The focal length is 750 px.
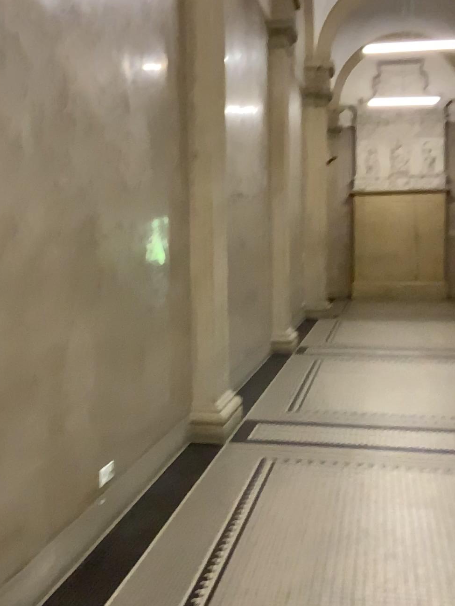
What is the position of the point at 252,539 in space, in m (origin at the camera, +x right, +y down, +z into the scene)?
(0.12, 1.16, 3.69)

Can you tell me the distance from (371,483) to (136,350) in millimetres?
1603

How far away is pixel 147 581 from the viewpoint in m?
3.26

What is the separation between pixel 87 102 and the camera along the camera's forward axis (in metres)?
3.59

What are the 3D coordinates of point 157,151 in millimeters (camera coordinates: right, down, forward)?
(-443, -964, 4731)

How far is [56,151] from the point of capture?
3.23 meters

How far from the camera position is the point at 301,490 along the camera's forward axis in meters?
4.39

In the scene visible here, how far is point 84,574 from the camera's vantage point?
3.38m

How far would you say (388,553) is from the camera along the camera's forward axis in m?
3.53

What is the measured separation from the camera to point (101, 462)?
3.85 meters

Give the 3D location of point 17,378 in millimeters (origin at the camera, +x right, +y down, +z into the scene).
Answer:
(-817, 295, 2914)

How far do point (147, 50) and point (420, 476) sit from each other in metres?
3.08

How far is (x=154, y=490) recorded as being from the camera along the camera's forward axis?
173 inches

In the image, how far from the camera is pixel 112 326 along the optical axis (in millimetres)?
3960
